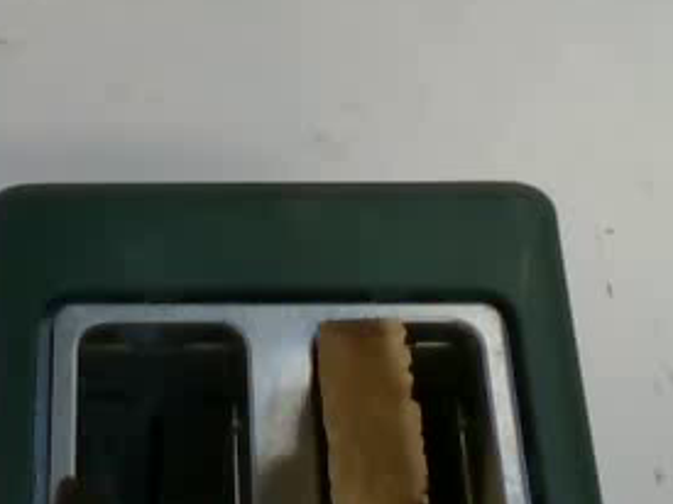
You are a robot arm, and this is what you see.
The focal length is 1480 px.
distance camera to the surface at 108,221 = 31.3 centimetres.
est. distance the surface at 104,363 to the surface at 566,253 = 23.7 centimetres.
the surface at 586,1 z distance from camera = 57.2 centimetres.
